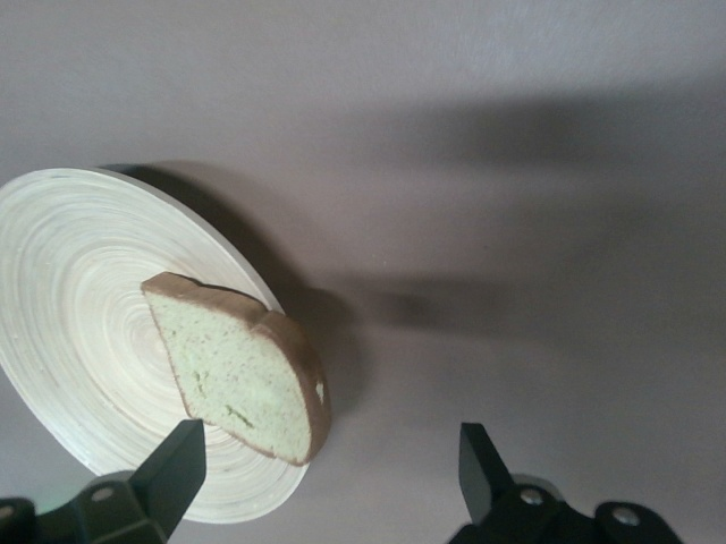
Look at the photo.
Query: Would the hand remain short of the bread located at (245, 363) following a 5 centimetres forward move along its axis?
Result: yep
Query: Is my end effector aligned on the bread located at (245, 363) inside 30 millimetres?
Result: nope
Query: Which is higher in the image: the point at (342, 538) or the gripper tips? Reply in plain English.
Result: The gripper tips are higher in the image.
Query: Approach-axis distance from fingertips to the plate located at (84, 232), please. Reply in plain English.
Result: Counting only the direction the gripper points, the plate located at (84, 232) is ahead of the jaw tips by 16 centimetres.
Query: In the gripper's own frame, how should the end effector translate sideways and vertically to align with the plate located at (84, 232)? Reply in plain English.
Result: The in-plane displacement from the gripper axis to the plate located at (84, 232) amounts to 19 centimetres left and 7 centimetres up.
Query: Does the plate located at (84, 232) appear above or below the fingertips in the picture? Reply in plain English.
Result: In the picture, the plate located at (84, 232) is above the fingertips.
